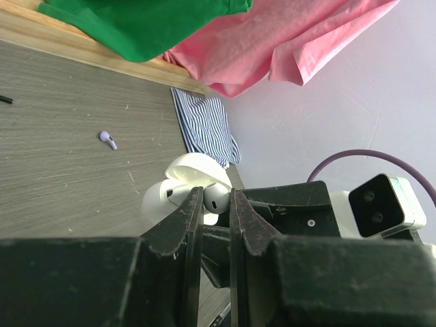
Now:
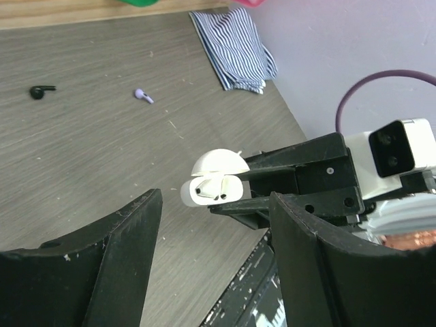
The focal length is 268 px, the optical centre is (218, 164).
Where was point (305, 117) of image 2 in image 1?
hidden
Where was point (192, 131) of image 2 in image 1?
hidden
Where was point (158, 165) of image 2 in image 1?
[103, 215]
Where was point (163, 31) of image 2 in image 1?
[143, 93]
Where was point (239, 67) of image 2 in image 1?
[207, 144]
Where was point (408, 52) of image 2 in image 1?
[354, 161]
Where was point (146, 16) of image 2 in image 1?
[131, 76]
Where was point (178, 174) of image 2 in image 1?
[124, 230]
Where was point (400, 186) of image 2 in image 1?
hidden
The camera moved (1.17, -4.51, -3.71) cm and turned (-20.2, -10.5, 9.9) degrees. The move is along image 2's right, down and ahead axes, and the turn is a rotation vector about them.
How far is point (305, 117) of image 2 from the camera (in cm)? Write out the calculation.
Match in image 1: hidden, so can't triangulate
Depth by eye ≈ 78.6 cm
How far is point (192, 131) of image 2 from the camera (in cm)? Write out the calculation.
Match in image 1: hidden, so can't triangulate
Depth by eye ≈ 47.9 cm
